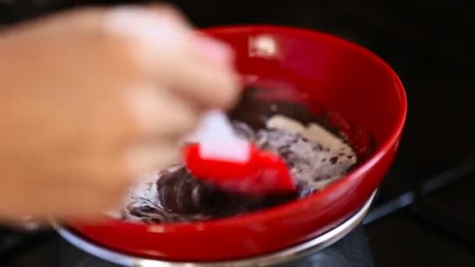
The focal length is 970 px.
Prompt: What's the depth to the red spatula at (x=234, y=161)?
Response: Close to 55 cm.

